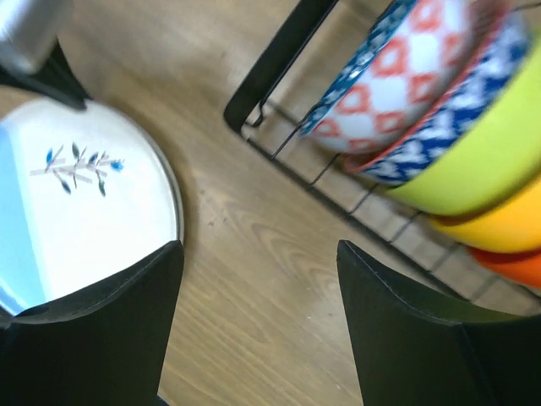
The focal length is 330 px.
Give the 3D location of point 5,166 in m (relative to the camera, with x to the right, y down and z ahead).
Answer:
(-0.243, -0.035, 0.298)

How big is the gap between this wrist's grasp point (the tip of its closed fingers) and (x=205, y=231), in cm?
15.1

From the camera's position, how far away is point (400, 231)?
0.26 meters

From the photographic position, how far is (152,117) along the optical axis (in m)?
0.29

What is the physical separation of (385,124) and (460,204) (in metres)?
0.06

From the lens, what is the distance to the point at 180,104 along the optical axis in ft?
0.93

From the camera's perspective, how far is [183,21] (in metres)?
0.28

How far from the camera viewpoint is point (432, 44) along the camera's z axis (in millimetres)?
144

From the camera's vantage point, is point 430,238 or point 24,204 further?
point 24,204

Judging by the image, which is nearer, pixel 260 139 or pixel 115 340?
pixel 115 340

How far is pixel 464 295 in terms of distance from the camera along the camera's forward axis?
0.26 metres

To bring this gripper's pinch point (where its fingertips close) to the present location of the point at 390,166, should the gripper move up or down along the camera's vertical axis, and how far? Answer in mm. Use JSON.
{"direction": "up", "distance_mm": 39}

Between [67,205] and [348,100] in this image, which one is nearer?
[348,100]

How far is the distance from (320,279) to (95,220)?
203 millimetres

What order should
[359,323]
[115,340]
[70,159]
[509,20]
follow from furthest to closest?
[70,159]
[509,20]
[359,323]
[115,340]

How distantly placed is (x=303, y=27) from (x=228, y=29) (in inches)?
3.40

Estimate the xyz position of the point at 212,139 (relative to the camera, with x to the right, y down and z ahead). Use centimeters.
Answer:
(-5.1, -5.5, 28.3)

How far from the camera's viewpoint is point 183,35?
280 mm

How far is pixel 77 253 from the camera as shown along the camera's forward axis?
29.8cm

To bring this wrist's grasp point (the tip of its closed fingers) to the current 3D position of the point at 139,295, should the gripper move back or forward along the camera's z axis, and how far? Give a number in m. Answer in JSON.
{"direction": "back", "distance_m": 0.047}

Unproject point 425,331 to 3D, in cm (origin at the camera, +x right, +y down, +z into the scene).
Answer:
(3.0, 2.5, 6.4)

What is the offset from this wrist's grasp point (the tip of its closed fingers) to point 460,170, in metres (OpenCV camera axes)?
(0.095, -0.036, 0.008)

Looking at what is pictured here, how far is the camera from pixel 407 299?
0.08m

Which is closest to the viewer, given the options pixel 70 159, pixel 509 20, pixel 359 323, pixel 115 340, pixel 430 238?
pixel 115 340

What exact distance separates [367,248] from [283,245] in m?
0.07

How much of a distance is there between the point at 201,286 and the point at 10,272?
180mm

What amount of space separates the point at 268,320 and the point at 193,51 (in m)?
0.24
